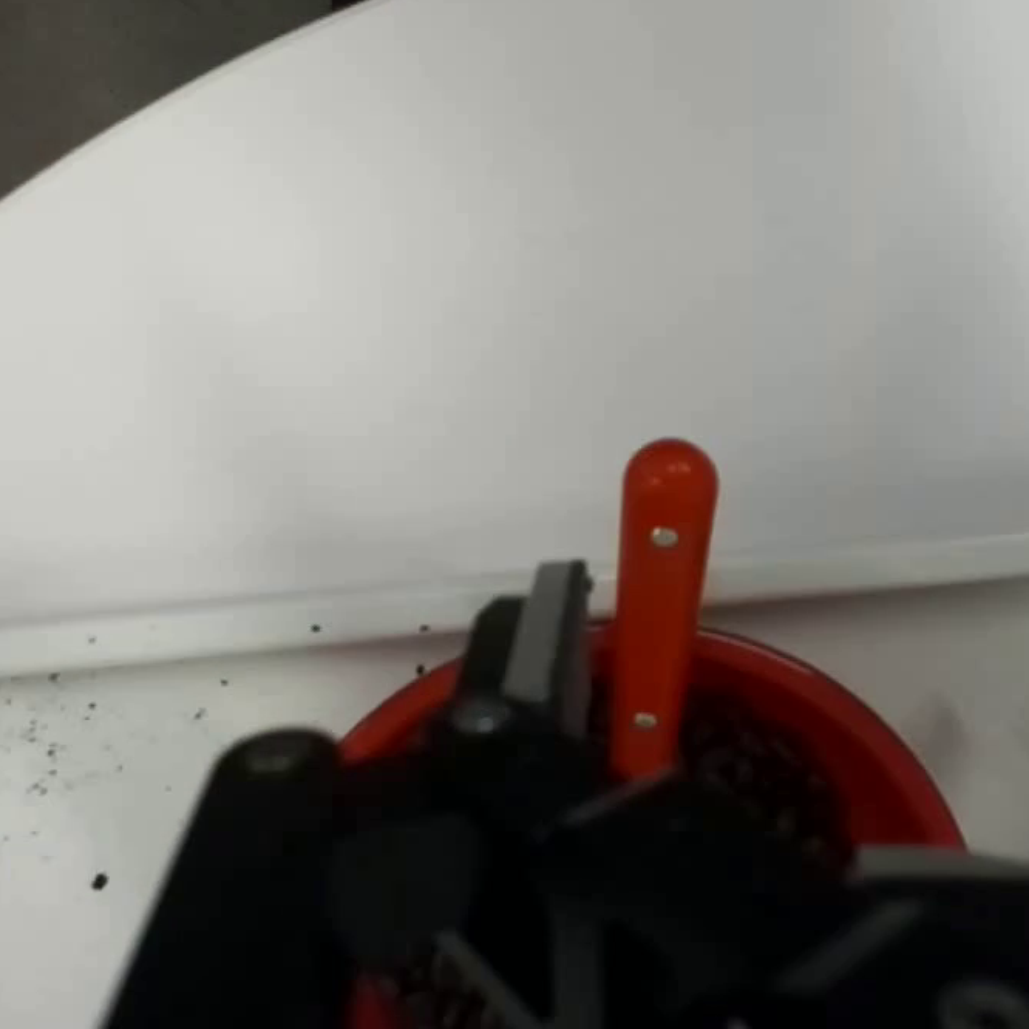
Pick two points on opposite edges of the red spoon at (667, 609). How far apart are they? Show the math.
Physical span ~ 1.5 cm
Opposite edges: (616, 606), (698, 611)
Span in pixels = sqrt((698 - 616)**2 + (611 - 606)**2) = 82 px
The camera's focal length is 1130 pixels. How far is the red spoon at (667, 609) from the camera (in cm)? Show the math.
Depth = focal length * physical span / span in pixels = 1130 * 1.5 / 82 = 20.7 cm
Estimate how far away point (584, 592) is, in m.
0.15
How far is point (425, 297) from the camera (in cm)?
28.4
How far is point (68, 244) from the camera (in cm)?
27.4
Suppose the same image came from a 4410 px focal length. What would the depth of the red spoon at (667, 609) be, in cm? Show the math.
Depth = focal length * physical span / span in pixels = 4410 * 1.5 / 82 = 80.7 cm
